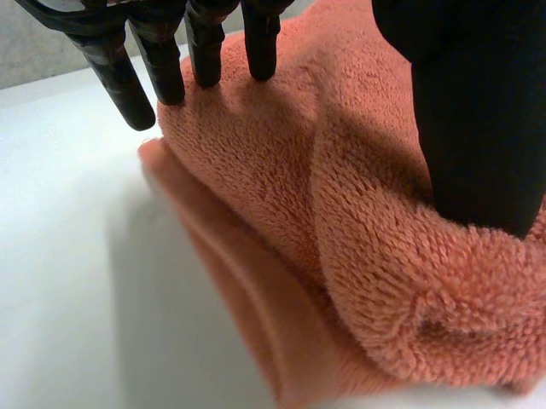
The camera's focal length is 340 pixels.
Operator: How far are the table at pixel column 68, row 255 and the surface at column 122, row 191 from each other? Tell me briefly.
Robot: Roughly 0.073 meters.
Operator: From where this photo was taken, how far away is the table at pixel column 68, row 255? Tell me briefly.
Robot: It's 0.246 meters away.
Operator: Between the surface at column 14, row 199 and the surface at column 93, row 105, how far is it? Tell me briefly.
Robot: 0.172 meters
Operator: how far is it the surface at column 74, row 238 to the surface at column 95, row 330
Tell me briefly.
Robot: Around 0.086 meters.
